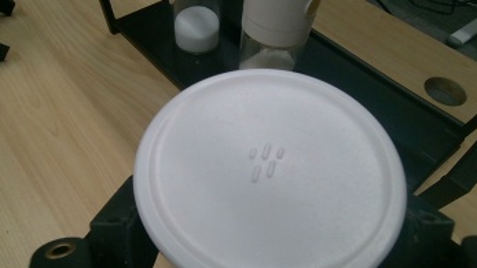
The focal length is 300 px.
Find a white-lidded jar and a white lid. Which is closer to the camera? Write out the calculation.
White-lidded jar: at (276, 19), depth ~ 22.6 cm
White lid: at (271, 186), depth ~ 6.4 cm
Depths: 6.4 < 22.6
Closer: white lid
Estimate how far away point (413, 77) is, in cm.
37.6
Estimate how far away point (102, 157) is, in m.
0.30
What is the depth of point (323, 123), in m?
0.07
